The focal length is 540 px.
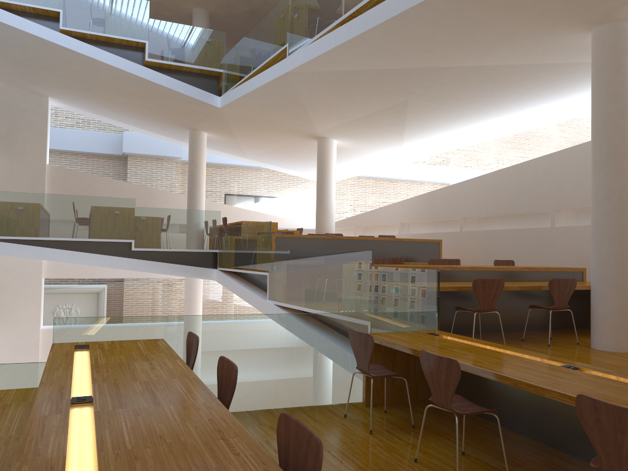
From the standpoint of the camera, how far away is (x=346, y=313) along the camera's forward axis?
4.64 m

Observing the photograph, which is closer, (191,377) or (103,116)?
(191,377)

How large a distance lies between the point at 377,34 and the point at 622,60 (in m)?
2.51

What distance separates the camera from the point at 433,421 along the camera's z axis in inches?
164

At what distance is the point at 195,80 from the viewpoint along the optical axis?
35.7 feet

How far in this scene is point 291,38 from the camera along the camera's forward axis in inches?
314

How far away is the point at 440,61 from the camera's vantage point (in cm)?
697

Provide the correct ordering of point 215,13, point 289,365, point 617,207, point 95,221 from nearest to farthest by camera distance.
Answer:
point 289,365 → point 617,207 → point 95,221 → point 215,13

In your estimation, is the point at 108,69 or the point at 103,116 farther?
the point at 103,116

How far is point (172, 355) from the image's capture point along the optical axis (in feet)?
11.4

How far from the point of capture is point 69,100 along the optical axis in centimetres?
1335

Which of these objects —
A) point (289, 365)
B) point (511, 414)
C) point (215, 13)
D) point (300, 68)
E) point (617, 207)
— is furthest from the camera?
point (215, 13)

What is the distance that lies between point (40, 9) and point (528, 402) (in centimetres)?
1002

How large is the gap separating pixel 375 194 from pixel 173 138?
227 inches

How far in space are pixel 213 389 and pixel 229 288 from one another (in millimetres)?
5721

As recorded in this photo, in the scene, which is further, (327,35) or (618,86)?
(327,35)

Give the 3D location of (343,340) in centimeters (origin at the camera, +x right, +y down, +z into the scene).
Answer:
(25, 89, 462)

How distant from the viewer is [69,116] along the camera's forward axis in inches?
552

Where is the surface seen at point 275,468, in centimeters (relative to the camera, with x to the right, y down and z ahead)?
(-12, 72, 168)

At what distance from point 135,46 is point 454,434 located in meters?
9.39

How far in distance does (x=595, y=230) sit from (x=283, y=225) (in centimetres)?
1114

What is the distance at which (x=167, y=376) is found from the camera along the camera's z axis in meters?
2.87

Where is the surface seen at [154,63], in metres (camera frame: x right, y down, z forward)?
(-3.06, -3.29, 10.41)
